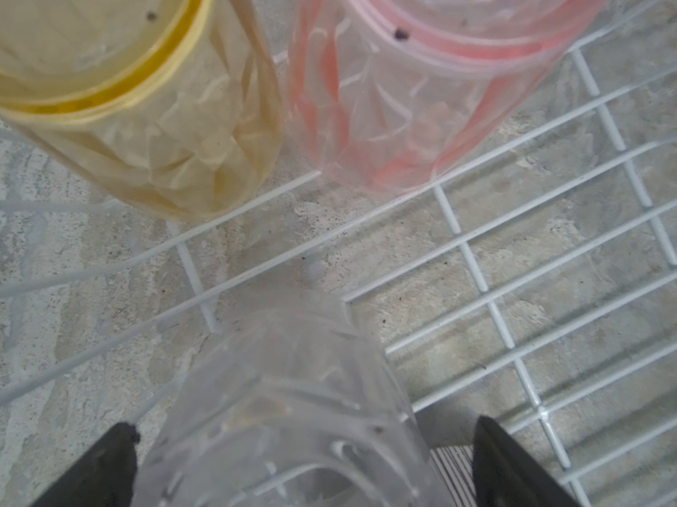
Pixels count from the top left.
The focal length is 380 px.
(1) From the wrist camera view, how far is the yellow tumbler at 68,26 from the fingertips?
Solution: about 10.0 centimeters
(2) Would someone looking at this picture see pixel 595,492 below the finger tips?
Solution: yes
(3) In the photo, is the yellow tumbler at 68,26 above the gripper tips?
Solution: yes
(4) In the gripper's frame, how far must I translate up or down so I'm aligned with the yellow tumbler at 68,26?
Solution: up 8.7 centimeters
